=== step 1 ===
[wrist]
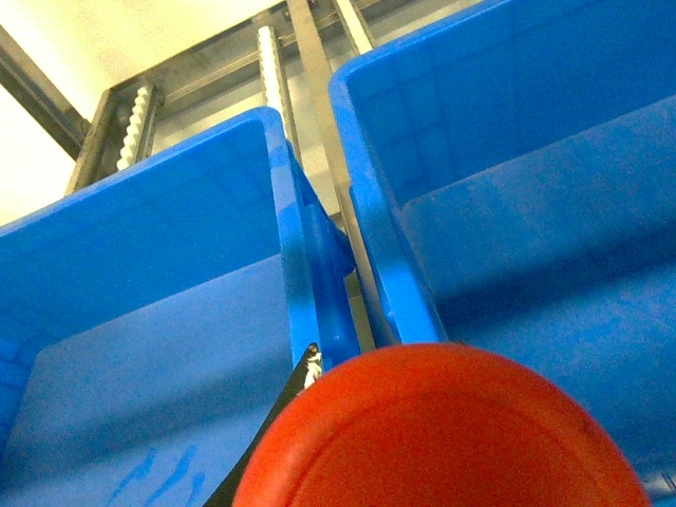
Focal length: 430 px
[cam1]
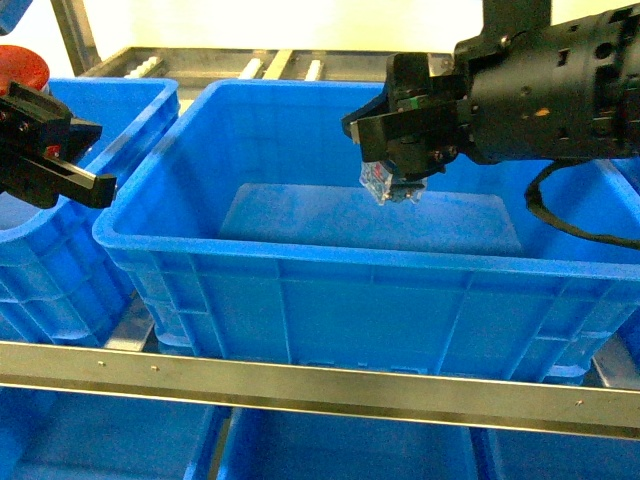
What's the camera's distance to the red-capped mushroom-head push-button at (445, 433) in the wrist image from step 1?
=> Roughly 2.3 in
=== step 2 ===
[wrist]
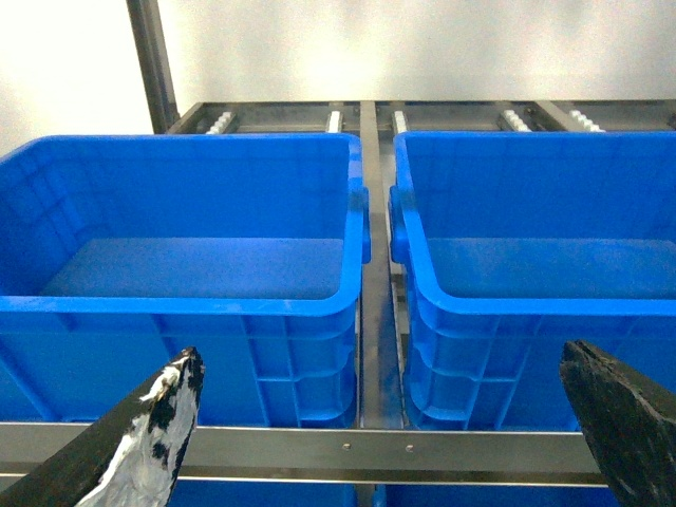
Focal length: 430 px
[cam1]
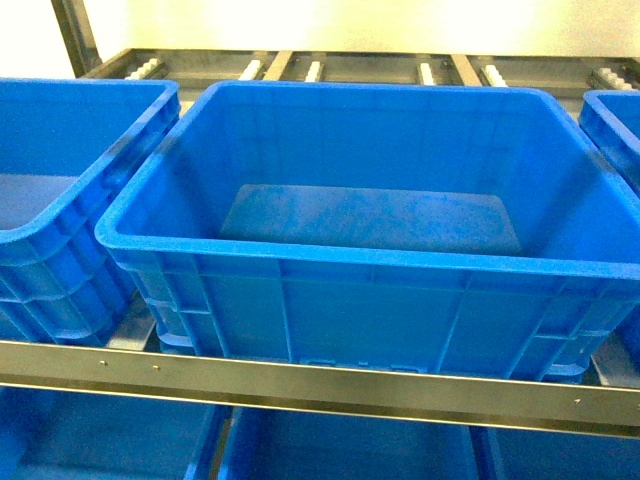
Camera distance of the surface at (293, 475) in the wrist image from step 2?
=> Roughly 16.6 in
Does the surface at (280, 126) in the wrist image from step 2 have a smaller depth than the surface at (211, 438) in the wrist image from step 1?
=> No
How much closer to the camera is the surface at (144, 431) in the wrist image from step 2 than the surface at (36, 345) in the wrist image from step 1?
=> 16.6 in
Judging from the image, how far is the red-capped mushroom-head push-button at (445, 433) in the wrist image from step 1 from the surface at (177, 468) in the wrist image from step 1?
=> Roughly 15.1 in
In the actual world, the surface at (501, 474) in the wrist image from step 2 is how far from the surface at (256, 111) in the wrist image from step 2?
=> Roughly 40.3 in
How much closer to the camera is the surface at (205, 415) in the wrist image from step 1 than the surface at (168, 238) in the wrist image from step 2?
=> 9.4 in
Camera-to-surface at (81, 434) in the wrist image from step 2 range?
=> Roughly 2.9 in
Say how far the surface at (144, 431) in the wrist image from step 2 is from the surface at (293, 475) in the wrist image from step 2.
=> Roughly 15.5 in
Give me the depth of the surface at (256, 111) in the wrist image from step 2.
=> Roughly 44.4 in
